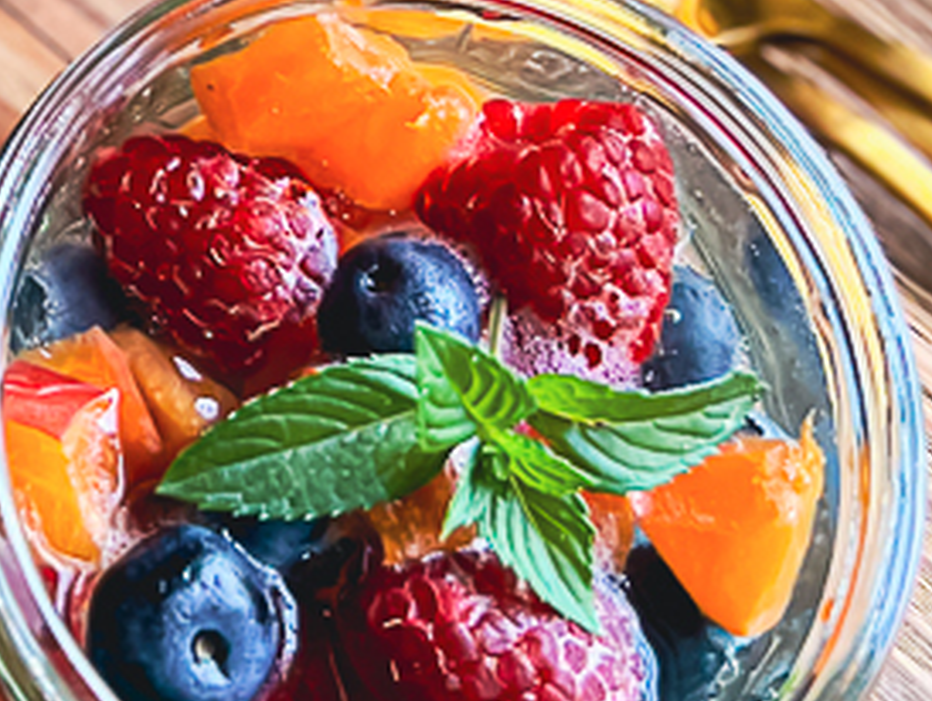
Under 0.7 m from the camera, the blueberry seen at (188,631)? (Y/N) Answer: Y
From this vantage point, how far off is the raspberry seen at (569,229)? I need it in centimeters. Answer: About 33.2 cm
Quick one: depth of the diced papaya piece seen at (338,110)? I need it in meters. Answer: About 0.338 m
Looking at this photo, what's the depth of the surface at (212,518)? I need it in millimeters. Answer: About 326 mm
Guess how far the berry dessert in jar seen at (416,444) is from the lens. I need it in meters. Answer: About 0.320 m
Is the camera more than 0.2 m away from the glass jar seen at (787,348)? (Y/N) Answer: Y
